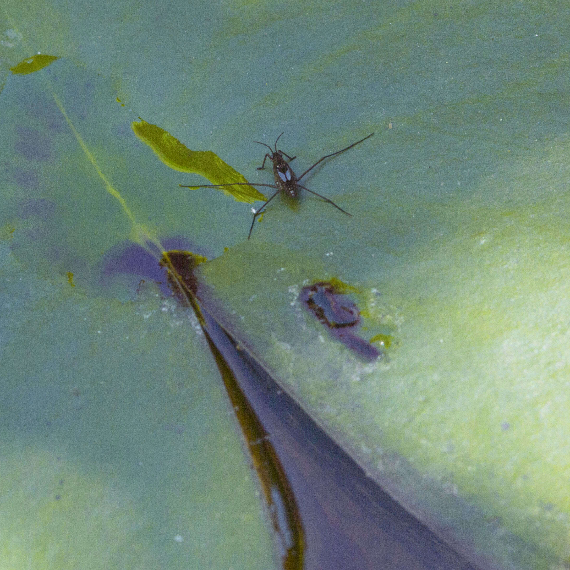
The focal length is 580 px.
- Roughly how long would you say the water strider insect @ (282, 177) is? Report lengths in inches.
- ~0.9 inches.
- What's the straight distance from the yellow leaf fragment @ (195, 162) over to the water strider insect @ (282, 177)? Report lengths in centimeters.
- ~1.1 centimeters.
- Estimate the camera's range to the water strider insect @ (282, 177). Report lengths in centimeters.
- ~6.6 centimeters.
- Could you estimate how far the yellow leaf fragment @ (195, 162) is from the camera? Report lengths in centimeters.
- ~6.9 centimeters.
